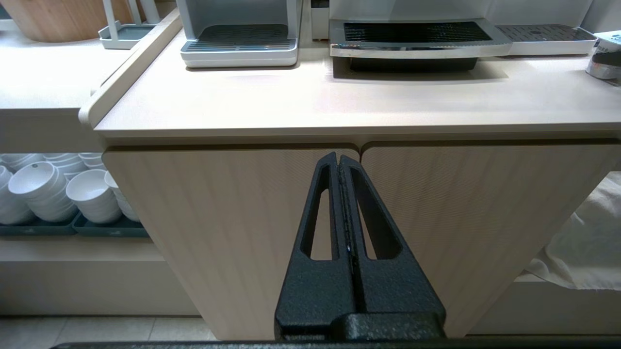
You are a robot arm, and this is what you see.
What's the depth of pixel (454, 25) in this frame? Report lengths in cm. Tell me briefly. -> 56.6 cm or so.
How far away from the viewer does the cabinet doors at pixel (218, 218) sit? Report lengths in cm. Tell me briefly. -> About 58.2 cm from the camera.
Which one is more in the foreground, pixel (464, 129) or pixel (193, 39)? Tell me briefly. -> The closer one is pixel (464, 129).
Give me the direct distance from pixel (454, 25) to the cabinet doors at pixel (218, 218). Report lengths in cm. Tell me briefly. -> About 55.5 cm apart.
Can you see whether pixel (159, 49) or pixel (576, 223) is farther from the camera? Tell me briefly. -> Pixel (576, 223).
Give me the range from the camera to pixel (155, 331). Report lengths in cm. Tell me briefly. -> I'd say 110.7 cm.
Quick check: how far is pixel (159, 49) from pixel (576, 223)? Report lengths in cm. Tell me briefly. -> Roughly 104.4 cm.
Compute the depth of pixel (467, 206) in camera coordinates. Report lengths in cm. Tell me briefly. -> Approximately 56.1 cm.
